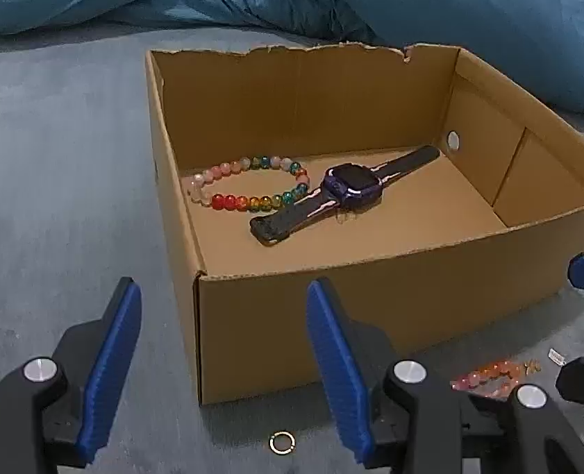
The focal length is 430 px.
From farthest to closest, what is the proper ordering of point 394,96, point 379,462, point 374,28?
point 374,28
point 394,96
point 379,462

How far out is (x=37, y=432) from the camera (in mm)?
59

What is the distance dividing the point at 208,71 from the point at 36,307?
0.213 m

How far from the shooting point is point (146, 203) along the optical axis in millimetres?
322

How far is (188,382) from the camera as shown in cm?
22.6

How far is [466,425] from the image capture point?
75 millimetres

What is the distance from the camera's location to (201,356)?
0.175 meters

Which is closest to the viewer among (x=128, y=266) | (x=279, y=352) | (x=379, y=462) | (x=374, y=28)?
(x=379, y=462)

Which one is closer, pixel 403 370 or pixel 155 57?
pixel 403 370

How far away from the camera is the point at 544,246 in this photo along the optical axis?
21.6 cm

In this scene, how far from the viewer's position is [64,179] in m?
0.329

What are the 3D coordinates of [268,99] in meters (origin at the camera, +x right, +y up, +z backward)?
(-0.018, 0.113, -0.340)

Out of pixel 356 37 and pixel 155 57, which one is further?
pixel 356 37

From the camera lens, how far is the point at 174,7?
598 millimetres

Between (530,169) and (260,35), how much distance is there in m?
0.468

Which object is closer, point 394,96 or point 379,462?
point 379,462

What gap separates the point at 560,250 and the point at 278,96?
0.247 m

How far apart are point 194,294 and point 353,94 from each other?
27.7 cm

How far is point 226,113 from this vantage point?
13.20 inches

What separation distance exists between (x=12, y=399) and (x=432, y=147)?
0.436 meters

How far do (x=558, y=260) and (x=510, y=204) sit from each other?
119 millimetres

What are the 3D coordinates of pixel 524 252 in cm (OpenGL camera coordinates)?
(12.7, -1.2, -20.8)

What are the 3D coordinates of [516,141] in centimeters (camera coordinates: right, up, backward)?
(20.1, 7.6, -33.4)
